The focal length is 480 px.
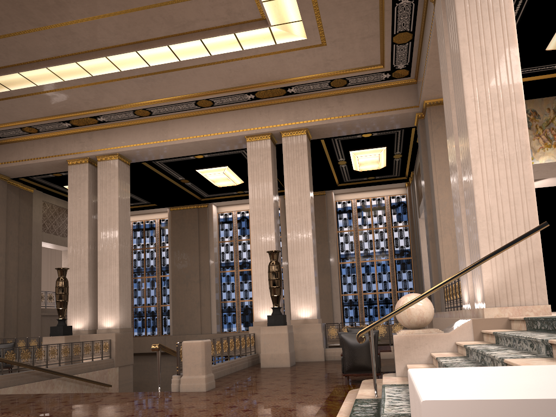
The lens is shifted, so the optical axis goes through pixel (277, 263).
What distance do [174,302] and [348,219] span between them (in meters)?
8.30

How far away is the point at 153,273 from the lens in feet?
71.8

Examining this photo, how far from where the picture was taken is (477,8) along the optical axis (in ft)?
20.4

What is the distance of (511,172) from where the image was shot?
5905 mm

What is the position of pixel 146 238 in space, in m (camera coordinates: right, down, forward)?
(-6.07, -1.17, 22.15)

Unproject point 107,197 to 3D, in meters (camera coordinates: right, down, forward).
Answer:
(-5.16, -2.00, 14.46)

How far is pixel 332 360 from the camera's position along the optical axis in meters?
12.3

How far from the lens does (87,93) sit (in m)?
12.7

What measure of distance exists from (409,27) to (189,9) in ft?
15.3

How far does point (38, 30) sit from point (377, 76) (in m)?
8.00

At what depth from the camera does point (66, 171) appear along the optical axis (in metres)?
15.9

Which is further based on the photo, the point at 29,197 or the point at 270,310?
the point at 29,197

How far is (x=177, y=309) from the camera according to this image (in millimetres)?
20736

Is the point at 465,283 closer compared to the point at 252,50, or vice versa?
the point at 465,283

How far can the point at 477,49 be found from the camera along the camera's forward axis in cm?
616

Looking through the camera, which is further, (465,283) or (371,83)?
(371,83)

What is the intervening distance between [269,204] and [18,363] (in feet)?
23.6

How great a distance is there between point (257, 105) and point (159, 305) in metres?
11.4

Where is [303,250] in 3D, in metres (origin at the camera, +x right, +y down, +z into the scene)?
(0.68, -0.35, 12.96)

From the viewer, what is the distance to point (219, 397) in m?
6.98

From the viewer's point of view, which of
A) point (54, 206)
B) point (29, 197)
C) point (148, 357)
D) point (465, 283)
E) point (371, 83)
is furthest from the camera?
point (148, 357)

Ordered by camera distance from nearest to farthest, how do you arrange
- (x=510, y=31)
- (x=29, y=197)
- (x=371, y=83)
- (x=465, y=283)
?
(x=510, y=31) < (x=465, y=283) < (x=371, y=83) < (x=29, y=197)

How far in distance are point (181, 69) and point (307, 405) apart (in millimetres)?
9141
